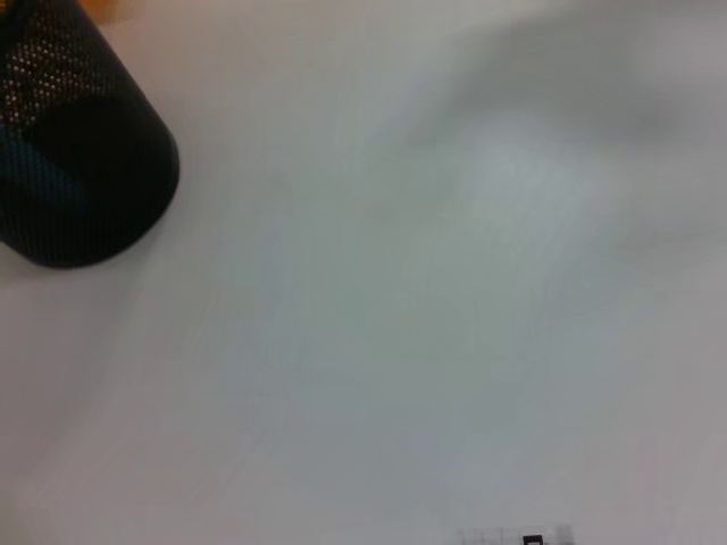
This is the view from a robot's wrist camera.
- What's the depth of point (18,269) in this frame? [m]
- I'd say 0.282 metres.
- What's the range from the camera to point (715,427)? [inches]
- Its depth is about 8.2 inches.
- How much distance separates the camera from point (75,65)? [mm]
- 216 millimetres, roughly.
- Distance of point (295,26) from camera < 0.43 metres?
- yes
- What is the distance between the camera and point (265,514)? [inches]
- About 8.8 inches from the camera.
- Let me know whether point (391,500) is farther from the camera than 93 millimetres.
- yes
